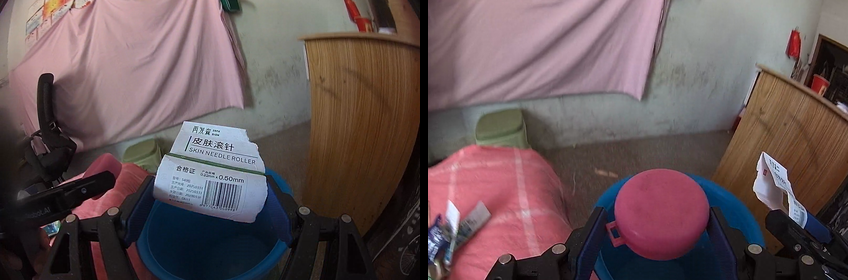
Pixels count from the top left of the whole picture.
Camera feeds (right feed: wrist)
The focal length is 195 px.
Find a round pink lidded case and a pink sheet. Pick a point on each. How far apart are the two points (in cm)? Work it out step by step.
Round pink lidded case: at (660, 212), depth ≈ 7.9 cm
Pink sheet: at (537, 20), depth ≈ 53.6 cm
Gap across the image ≈ 77.9 cm
Depth gap = 53.6 − 7.9 = 45.7 cm
Total distance = √(gap across the image² + depth gap²) = √(77.9² + 45.7²) = 90.3 cm
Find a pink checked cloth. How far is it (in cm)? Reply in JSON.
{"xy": [505, 200], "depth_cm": 16.4}
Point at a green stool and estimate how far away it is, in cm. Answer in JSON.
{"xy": [500, 128], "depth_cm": 57.9}
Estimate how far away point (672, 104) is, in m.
1.32
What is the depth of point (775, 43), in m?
1.47
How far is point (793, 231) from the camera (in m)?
0.10
